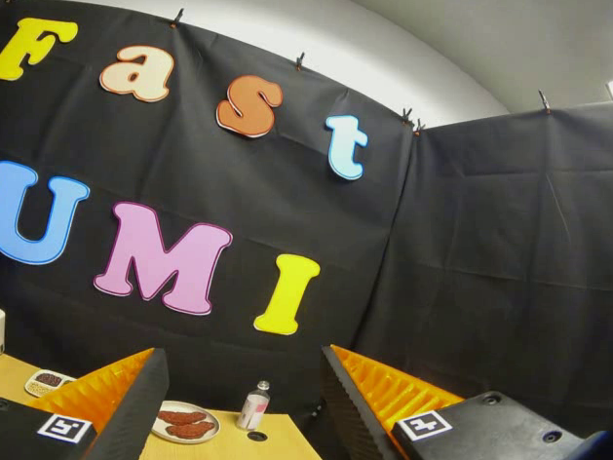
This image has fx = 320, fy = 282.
(1) Range to point (26, 287), in centimetres?
Solution: 65.4 cm.
(2) Between the small dish located at (48, 382) and point (19, 386), which is further from where the shot was taken?
Solution: The small dish located at (48, 382).
(3) Please compute the straight-line distance between the small dish located at (48, 382) and point (360, 333). I need it in centimetres.
Solution: 108.9 cm.
(4) How far away from the viewer does point (214, 125) sit, in centimetres?
Solution: 97.2 cm.
(5) Does point (275, 32) fall at a range of less than 300 cm from the camera?
Solution: Yep.
(6) Estimate how far from the lens point (432, 198) is. I need it in centimetres.
Solution: 122.5 cm.
